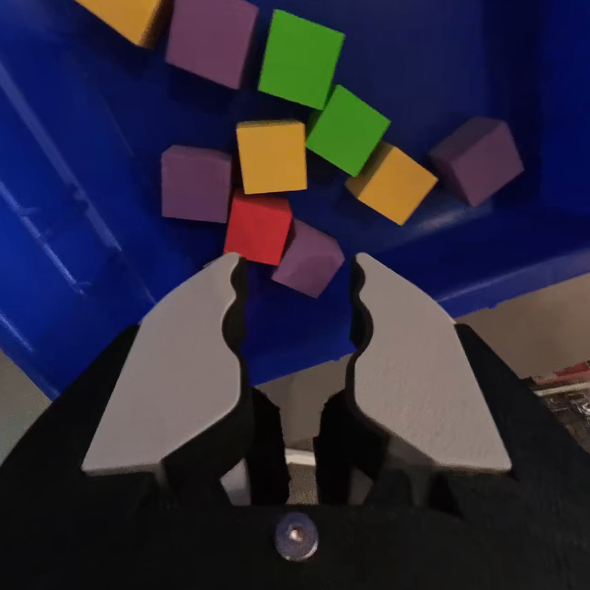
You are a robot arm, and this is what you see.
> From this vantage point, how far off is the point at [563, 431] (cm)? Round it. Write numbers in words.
Seven centimetres.
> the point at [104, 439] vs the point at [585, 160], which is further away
The point at [585, 160].
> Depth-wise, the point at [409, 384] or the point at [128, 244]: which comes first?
The point at [409, 384].
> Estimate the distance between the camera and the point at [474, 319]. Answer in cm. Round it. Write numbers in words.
Twenty-three centimetres.
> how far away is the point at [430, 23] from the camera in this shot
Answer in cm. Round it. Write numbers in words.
Fourteen centimetres.
